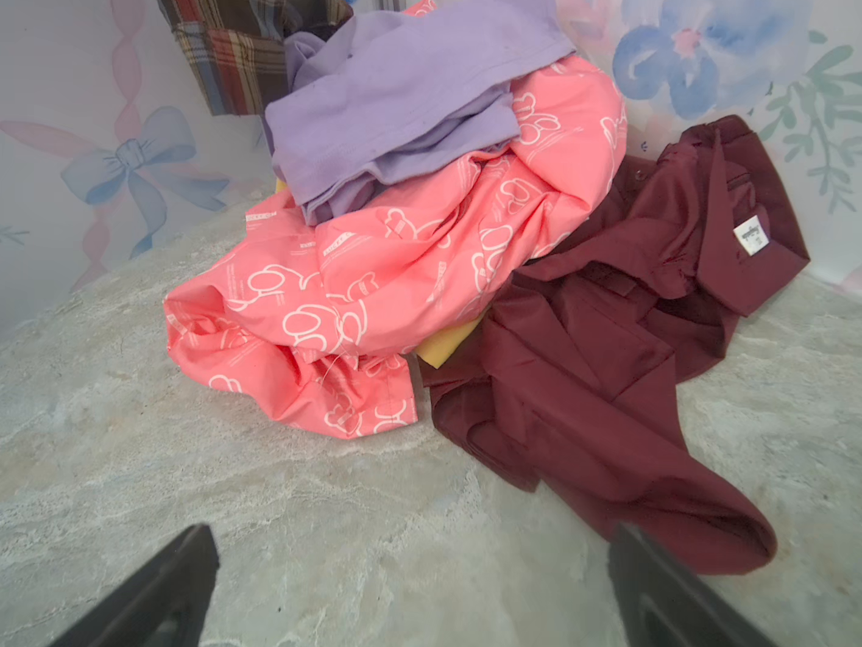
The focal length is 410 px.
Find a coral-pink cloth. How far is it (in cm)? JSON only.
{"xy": [295, 325], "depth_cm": 28.6}
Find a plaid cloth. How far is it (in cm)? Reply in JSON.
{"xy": [226, 7], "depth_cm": 29.9}
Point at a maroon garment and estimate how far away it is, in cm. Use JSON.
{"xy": [611, 320], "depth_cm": 29.9}
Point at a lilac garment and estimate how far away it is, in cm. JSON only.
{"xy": [401, 99], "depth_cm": 31.5}
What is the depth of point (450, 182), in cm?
30.3
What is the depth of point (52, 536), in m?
0.289
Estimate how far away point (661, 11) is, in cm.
36.9
